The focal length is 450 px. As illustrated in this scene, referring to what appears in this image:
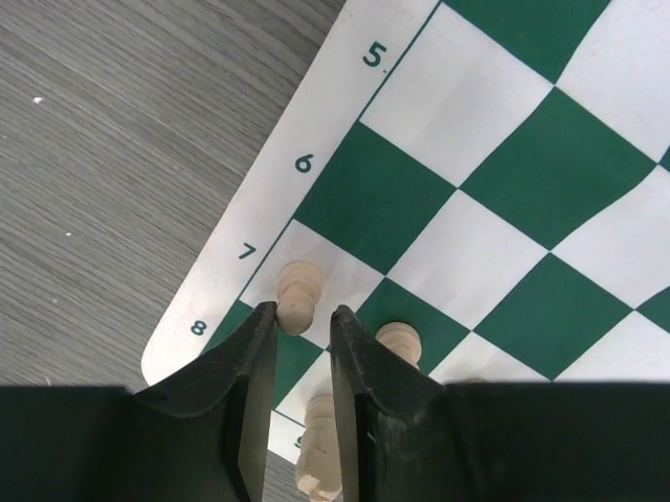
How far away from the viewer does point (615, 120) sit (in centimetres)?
13.1

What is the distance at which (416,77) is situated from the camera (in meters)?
0.129

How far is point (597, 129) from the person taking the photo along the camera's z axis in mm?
132

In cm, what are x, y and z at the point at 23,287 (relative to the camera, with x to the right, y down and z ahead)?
(-11.9, 1.4, 16.5)

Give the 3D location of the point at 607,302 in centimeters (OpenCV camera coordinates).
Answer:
(9.0, 1.7, 15.3)

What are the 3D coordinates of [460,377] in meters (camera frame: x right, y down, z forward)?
(0.046, 0.046, 0.168)

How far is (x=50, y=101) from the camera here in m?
0.137

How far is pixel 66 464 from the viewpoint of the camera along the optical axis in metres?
0.030

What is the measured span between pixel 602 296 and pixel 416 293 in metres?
0.060

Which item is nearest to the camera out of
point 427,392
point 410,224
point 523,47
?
point 427,392

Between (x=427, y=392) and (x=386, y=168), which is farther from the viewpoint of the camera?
(x=386, y=168)

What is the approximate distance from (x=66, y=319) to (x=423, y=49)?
0.159 meters

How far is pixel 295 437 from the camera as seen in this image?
0.185 meters

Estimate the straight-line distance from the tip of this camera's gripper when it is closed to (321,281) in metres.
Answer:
0.013

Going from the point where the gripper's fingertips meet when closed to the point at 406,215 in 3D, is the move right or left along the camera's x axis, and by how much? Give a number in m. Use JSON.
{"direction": "right", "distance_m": 0.034}

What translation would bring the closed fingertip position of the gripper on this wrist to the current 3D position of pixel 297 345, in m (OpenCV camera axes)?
(-0.002, 0.015, 0.018)

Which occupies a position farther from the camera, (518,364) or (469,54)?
(518,364)

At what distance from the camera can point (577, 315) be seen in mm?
156

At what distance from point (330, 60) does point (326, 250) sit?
59 mm

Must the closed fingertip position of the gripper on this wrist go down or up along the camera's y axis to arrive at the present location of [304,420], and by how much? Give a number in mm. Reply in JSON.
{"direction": "down", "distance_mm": 48}

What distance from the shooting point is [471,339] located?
0.531 feet

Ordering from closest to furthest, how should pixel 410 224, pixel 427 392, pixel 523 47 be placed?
pixel 427 392 < pixel 523 47 < pixel 410 224

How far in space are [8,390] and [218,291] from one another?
0.420ft

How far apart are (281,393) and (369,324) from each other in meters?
0.047

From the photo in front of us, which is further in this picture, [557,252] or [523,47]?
[557,252]

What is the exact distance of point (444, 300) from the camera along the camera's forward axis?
15.6 cm

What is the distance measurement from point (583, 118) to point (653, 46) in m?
0.023
